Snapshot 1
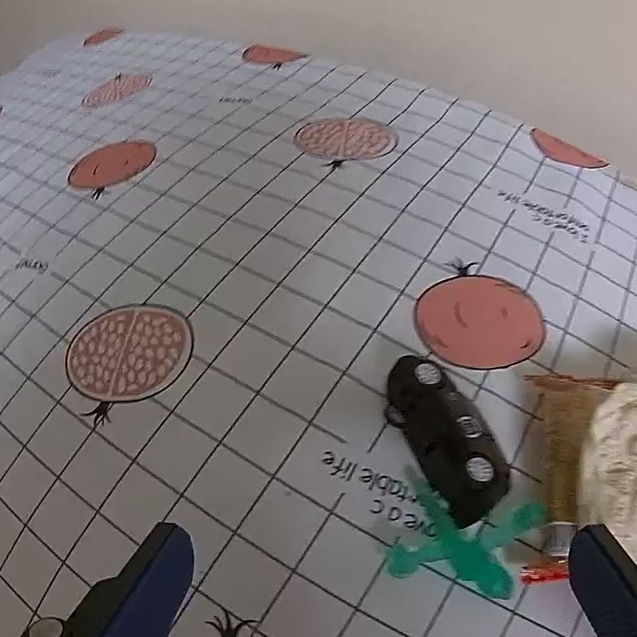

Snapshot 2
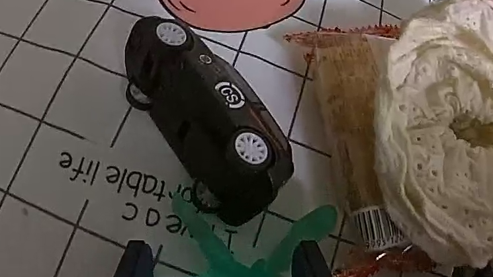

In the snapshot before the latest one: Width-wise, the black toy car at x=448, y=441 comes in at 3 centimetres.
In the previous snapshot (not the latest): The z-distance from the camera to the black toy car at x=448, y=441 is 19 centimetres.
